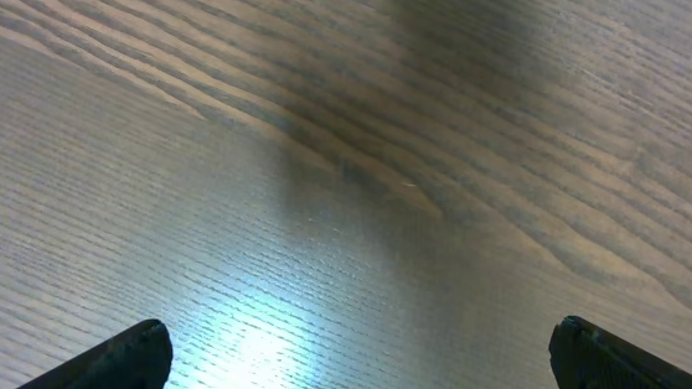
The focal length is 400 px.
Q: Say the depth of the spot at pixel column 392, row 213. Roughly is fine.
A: 8 in
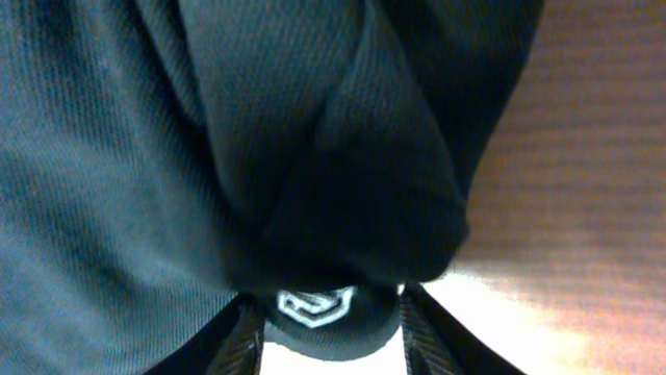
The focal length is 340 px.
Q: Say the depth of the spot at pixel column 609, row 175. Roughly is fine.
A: 3 in
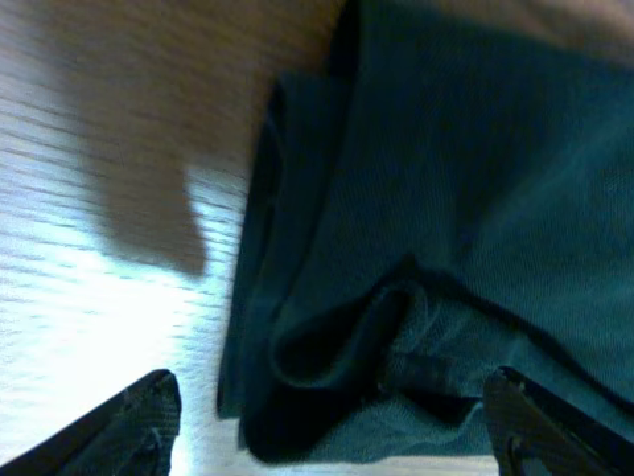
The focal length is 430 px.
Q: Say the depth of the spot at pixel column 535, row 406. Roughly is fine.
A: 3 in
